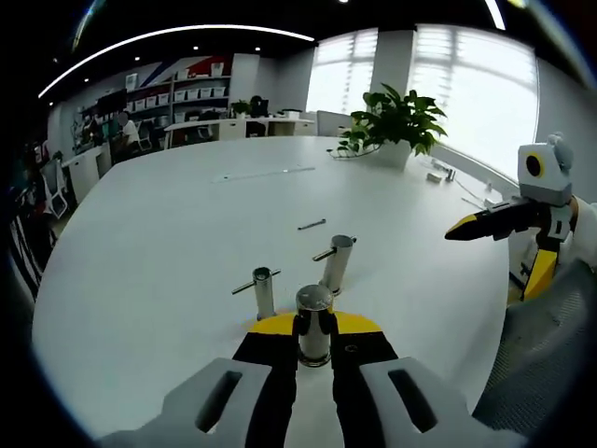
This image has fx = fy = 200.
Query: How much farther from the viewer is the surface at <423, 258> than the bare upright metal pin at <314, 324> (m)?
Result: 0.169m more distance.
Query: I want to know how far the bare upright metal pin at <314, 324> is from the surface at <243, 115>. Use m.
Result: It's about 3.528m.
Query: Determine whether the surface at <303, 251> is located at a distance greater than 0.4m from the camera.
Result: No.
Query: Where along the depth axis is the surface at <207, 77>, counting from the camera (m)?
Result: Depth: 3.271m.
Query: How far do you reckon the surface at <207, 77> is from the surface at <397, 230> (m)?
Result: Approximately 5.436m.
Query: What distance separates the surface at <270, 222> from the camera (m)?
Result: Around 0.300m.
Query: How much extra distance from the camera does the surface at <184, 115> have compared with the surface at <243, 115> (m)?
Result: That's about 0.746m.
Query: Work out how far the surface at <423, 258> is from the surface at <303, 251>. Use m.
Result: I'd say 0.186m.
